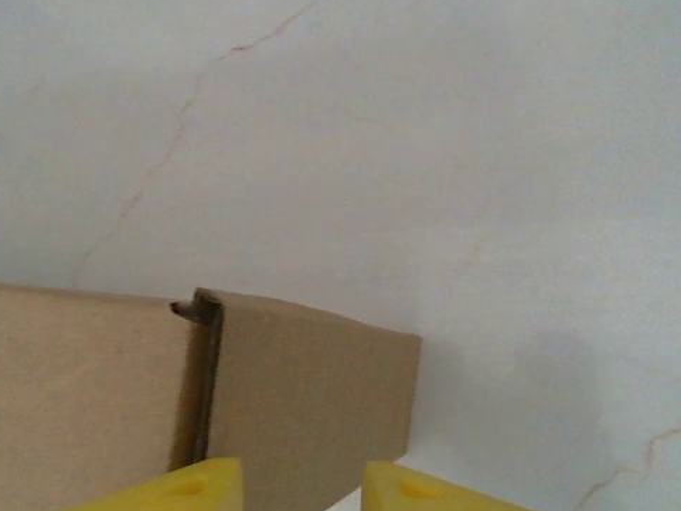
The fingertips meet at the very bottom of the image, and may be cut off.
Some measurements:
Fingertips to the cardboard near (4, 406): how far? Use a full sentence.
Right now, the cardboard is 69 millimeters from the gripper tips.
